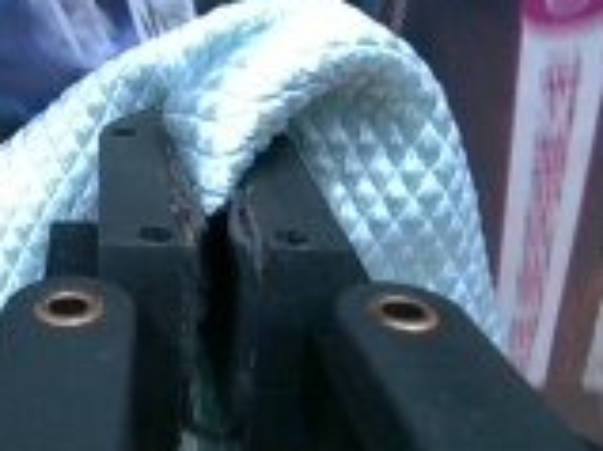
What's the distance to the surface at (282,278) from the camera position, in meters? 0.077 meters
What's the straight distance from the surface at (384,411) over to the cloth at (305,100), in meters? 0.039 meters
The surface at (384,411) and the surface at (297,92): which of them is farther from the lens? the surface at (297,92)
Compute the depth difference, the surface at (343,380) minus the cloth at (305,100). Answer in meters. -0.020 meters
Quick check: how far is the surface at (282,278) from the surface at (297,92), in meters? 0.023 meters
